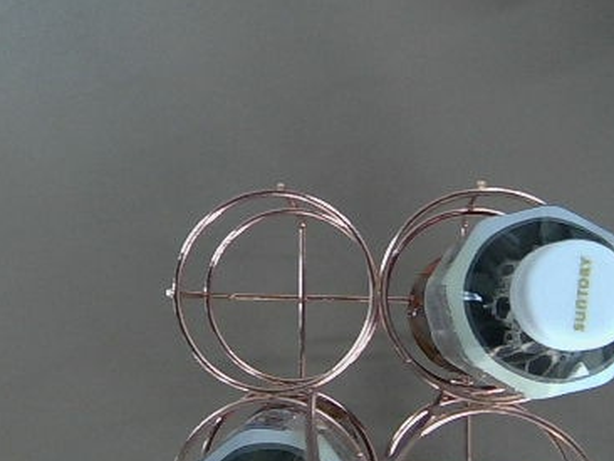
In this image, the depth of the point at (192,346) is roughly 49.3 centimeters.
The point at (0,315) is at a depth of 52.1 centimeters.
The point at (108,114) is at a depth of 51.4 centimeters.
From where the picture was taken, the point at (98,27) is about 51.8 centimeters away.
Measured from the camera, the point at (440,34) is 48.1 centimeters away.
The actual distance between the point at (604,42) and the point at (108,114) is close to 31.2 centimeters.
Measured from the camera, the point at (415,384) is 47.6 centimeters away.
